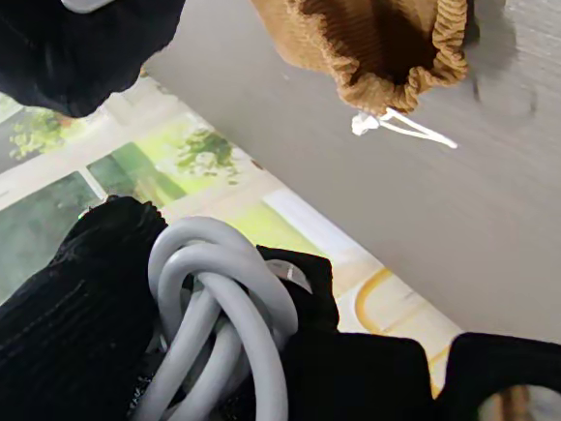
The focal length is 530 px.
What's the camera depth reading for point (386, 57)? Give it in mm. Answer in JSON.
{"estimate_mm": 328}

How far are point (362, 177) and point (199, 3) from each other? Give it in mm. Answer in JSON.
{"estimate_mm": 249}

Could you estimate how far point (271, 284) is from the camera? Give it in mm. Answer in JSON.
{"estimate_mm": 81}

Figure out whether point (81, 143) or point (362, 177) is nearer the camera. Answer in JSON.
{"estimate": "point (362, 177)"}

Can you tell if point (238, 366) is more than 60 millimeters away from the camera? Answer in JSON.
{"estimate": true}

